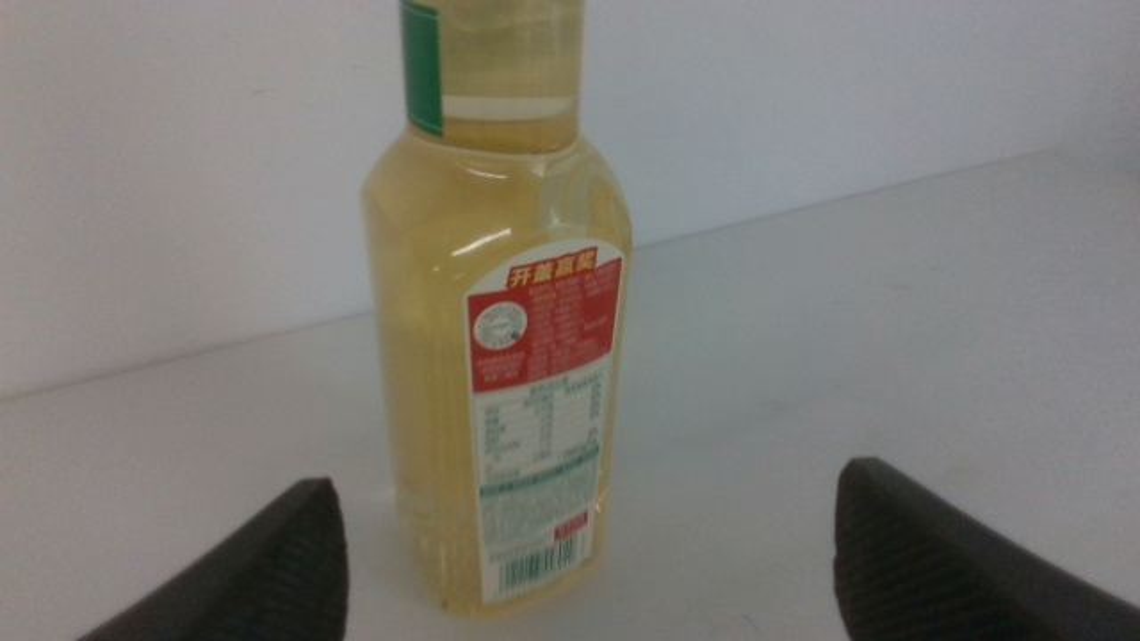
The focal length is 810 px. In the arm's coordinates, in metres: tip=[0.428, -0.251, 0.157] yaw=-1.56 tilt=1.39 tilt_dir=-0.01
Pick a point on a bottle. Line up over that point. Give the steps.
Bottle: at (508, 358)
Spot straight below the gripper: below the picture
Error right in the picture ~ -0.017 m
Error up in the picture ~ 0.075 m
Picture right, in the arm's axes = (cos(yaw), sin(yaw)) = (cos(-1.56), sin(-1.56)) = (0.011, -1.000)
Picture up, in the arm's axes = (-sin(yaw), cos(yaw)) = (1.000, 0.011)
Move = error right * picture right + error up * picture up = -0.017 * (0.011, -1.000) + 0.075 * (1.000, 0.011) = (0.075, 0.018) m
Goal = tip + move = (0.428, -0.251) + (0.075, 0.018) = (0.503, -0.233) m
Distance to move = sqrt(0.075**2 + 0.018**2) = 0.077 m
Lined up before moving (within 0.02 m)? 0.077 >= 0.02, so no
